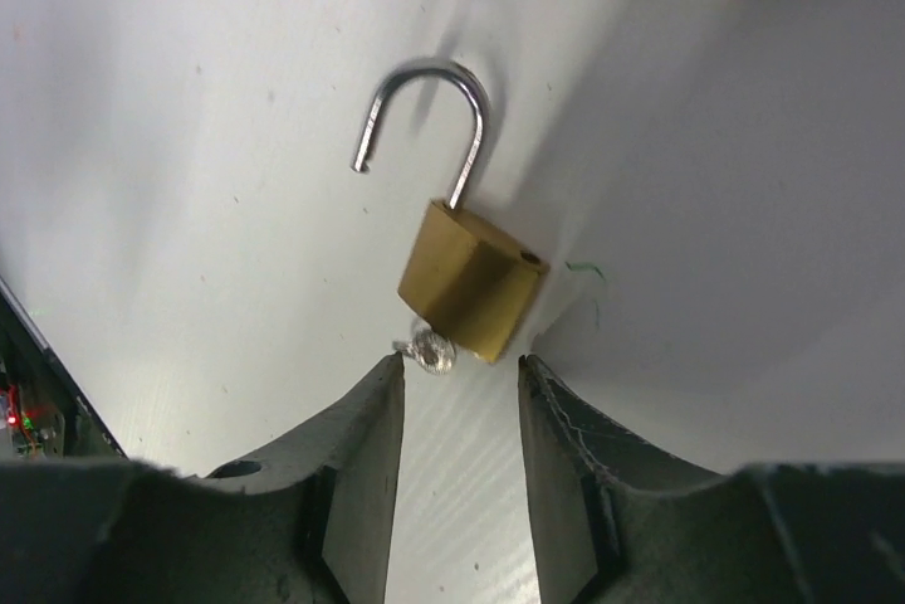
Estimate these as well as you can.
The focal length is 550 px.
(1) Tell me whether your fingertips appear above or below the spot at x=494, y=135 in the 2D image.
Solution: Below
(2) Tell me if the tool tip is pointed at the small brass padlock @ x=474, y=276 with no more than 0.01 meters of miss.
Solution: No
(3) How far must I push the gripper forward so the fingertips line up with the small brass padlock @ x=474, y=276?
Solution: About 1.3 centimeters
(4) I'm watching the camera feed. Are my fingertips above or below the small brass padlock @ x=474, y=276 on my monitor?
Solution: Below
